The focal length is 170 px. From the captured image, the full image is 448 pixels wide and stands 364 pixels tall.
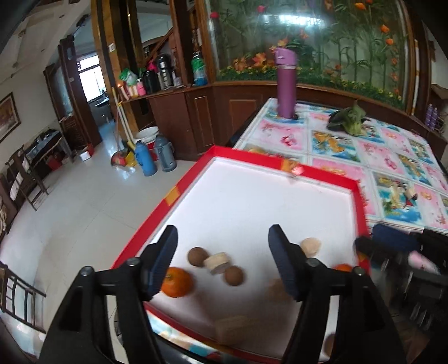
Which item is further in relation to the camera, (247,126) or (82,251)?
(82,251)

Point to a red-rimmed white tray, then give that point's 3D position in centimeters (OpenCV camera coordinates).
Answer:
(361,196), at (20.4, 1.7, 19.0)

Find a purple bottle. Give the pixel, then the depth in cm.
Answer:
(285, 84), 41.7 cm

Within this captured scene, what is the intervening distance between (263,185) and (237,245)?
0.356ft

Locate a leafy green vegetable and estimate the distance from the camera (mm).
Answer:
(350, 121), 354 mm

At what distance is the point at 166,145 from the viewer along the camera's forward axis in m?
1.492

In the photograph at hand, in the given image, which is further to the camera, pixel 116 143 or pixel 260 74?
pixel 116 143

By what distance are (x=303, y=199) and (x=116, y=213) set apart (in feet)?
4.905

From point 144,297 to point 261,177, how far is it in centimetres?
24.5

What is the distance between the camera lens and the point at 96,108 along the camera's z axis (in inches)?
116.63

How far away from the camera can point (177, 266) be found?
0.174 meters

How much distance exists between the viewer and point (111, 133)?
2988mm

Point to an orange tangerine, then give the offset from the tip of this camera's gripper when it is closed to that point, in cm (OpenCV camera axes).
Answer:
(177,281), offset (-4.1, 5.5, 0.7)

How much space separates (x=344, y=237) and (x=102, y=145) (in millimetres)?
3476

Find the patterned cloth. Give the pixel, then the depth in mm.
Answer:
(336, 145), 343 mm

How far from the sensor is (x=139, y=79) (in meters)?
1.282

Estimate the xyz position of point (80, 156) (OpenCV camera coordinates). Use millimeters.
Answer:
(-2462, -488, 2239)

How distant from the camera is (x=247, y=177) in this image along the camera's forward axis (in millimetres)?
276

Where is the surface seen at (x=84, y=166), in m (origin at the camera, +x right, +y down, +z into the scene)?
(-2.198, -0.293, 2.091)

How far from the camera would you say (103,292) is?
0.057m

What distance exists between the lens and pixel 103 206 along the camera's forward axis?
1362mm

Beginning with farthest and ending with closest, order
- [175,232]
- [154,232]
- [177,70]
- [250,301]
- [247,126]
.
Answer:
[177,70]
[247,126]
[154,232]
[250,301]
[175,232]
